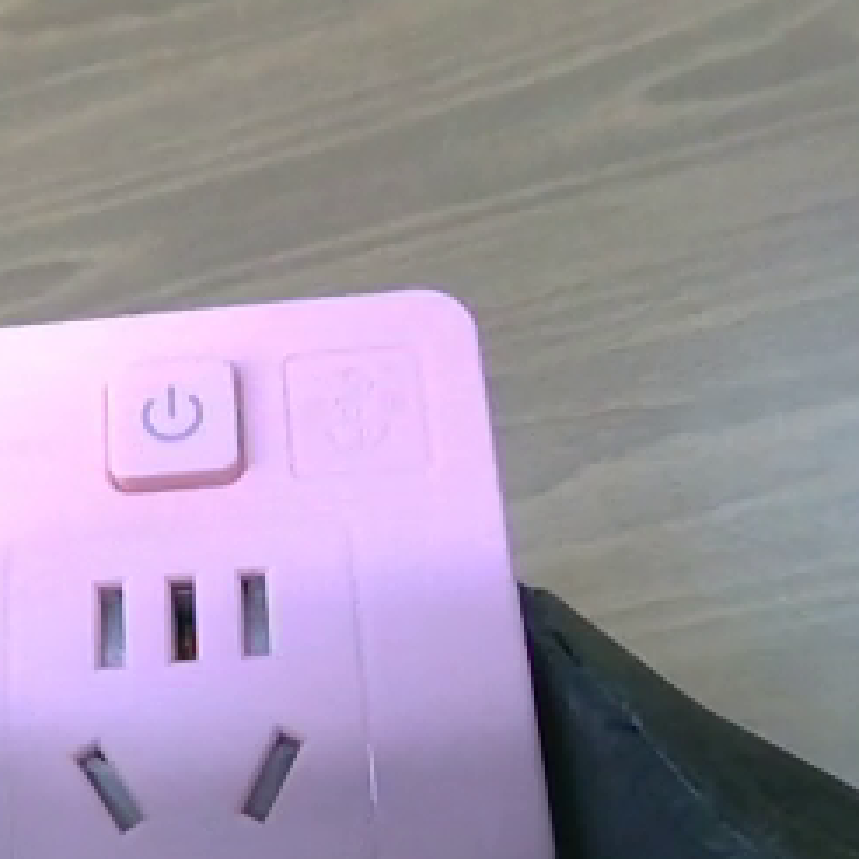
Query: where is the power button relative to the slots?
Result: the power button is above the slots on the pink socket.
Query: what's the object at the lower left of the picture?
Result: a pink power socket
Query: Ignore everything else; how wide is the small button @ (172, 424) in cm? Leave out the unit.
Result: 1.2
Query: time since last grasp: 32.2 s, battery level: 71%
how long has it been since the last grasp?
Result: it's been 32.2 s since the last grasp.
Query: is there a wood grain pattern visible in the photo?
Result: yes, there is
